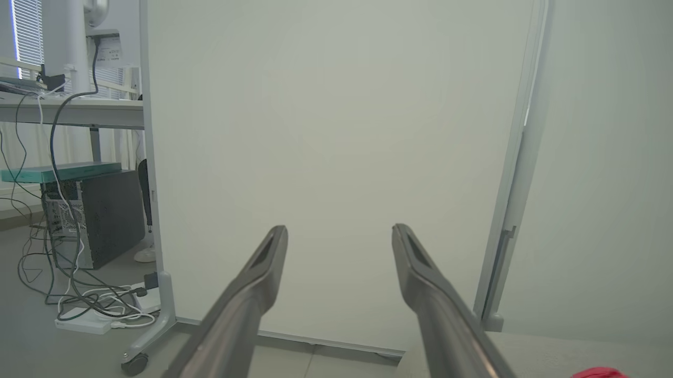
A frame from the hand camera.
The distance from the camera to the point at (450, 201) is 69 cm.
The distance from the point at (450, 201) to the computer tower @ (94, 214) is 159 cm.
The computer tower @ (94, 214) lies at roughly 124 cm from the camera.
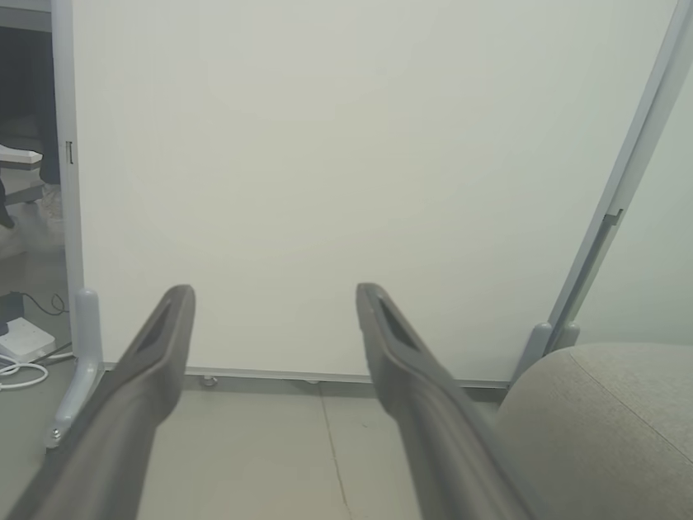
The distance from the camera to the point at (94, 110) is 55 cm.
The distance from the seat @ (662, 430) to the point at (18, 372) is 107 cm.
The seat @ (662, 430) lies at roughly 50 cm from the camera.
